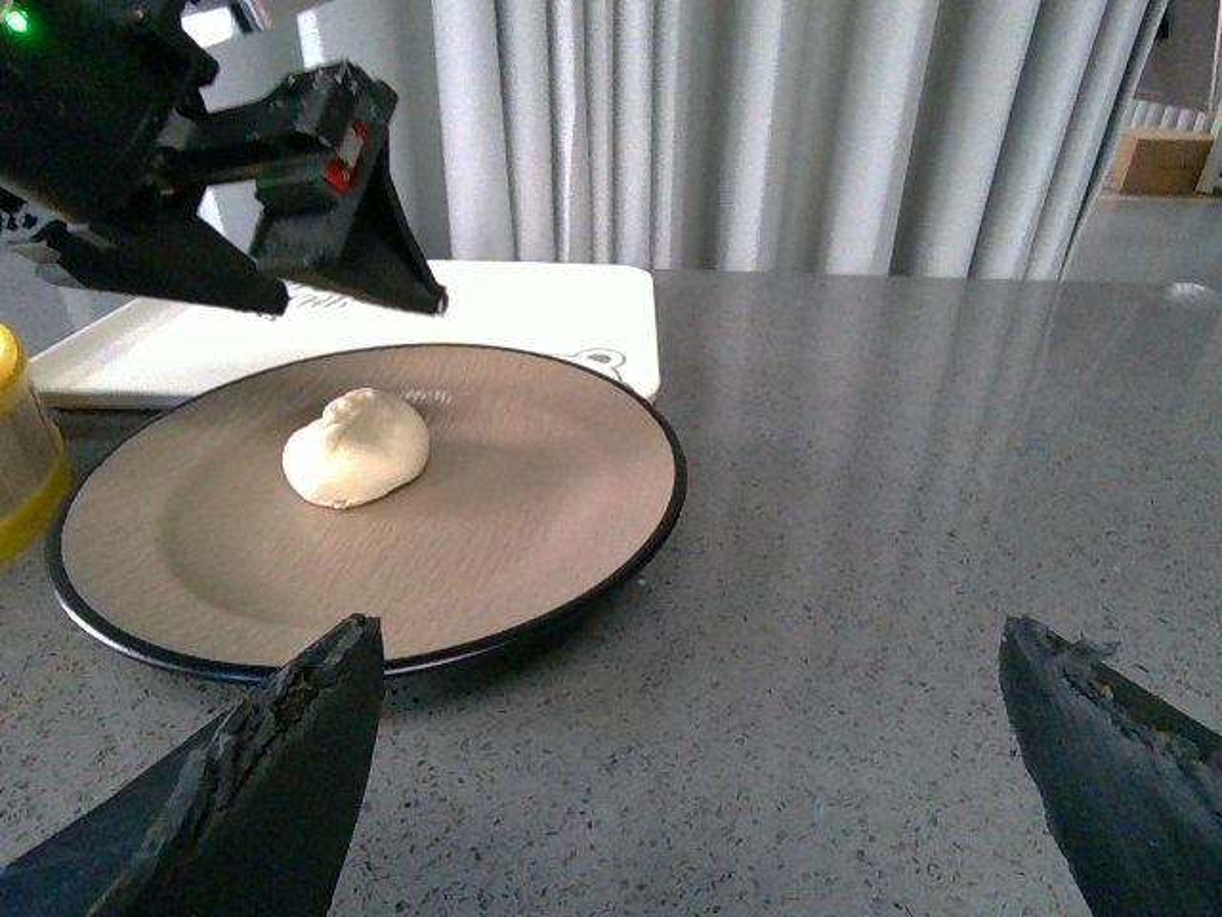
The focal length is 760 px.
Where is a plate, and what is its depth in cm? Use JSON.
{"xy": [476, 516], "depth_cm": 30.1}
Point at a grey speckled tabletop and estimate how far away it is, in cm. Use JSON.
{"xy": [915, 497], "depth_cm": 36.6}
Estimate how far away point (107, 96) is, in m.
0.210
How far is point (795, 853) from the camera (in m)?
0.207
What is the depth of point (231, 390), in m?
0.342
